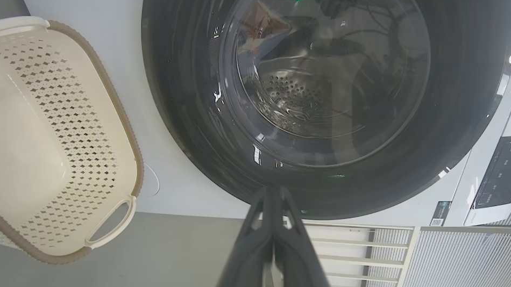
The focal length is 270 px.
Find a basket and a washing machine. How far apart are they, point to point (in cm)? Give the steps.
Basket: at (40, 164), depth ~ 39.8 cm
Washing machine: at (338, 78), depth ~ 37.0 cm
Difference across the image ~ 46.9 cm
Depth difference = 39.8 - 37.0 = 2.8 cm
Straight-line distance = sqrt(difference across the image**2 + depth difference**2) = sqrt(46.9**2 + 2.8**2) = 47.0 cm
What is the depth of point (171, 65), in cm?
32.8
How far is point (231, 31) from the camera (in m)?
0.350
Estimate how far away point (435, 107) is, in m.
0.334
